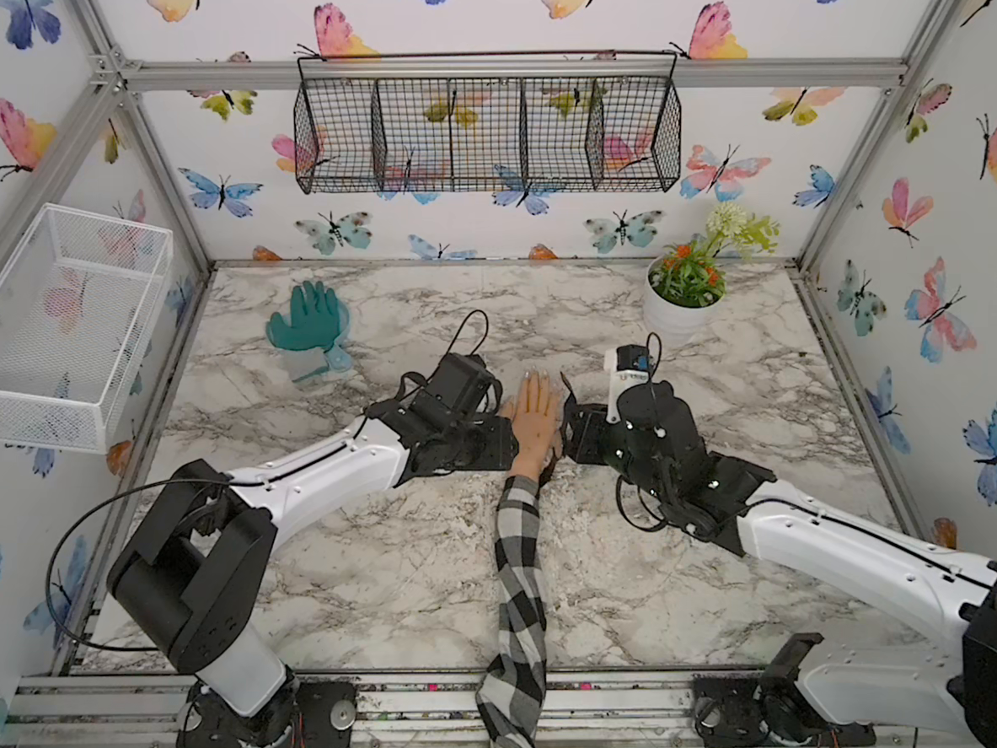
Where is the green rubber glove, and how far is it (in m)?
(320, 318), 1.141 m
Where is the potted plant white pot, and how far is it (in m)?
(686, 282), 1.000 m
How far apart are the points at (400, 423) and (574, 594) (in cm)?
39.3
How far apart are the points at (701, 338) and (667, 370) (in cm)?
9.8
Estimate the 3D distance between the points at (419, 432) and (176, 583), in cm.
25.5
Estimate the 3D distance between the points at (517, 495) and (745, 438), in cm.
38.8
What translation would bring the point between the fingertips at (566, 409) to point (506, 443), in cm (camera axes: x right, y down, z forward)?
-8.2, 3.8, -3.8
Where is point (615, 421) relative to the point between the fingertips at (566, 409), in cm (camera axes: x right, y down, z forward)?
4.2, 0.0, -9.8
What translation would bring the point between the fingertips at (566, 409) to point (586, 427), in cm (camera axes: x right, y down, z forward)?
0.6, 0.6, -11.0
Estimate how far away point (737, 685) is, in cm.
77.7
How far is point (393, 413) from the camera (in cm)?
65.3
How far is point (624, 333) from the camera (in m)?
1.132
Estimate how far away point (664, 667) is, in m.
0.801
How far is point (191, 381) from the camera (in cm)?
106.9
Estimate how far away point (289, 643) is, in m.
0.814
